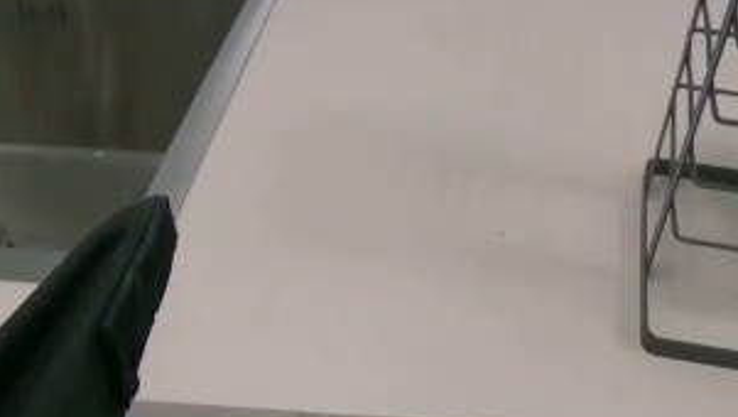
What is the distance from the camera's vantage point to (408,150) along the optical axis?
0.473 meters

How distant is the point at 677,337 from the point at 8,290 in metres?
0.311

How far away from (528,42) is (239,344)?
33.0cm

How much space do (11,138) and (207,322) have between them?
0.451 meters

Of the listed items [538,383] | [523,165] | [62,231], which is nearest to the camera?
[538,383]

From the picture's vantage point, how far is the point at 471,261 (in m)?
0.398

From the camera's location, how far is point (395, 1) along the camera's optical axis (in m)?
0.630

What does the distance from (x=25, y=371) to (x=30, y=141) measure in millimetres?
693

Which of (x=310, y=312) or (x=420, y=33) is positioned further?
(x=420, y=33)

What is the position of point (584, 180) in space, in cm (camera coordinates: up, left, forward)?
(1.6, -12.1, 44.9)

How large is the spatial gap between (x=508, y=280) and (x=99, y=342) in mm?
303

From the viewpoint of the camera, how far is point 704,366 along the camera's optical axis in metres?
0.344

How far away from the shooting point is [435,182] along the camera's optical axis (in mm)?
449

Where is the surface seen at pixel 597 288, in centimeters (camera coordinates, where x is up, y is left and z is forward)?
(-3.8, -11.0, 38.3)

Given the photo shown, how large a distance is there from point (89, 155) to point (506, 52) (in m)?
0.379

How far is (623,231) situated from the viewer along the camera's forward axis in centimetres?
41.4

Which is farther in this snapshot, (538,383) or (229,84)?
(229,84)

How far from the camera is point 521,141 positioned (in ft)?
1.576

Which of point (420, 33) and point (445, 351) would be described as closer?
point (445, 351)

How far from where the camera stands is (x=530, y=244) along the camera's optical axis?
40.8cm

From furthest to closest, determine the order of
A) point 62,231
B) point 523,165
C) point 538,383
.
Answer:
1. point 62,231
2. point 523,165
3. point 538,383

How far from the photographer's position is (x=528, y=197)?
17.21 inches

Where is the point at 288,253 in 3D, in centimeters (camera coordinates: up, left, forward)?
(-2.3, 3.9, 40.4)
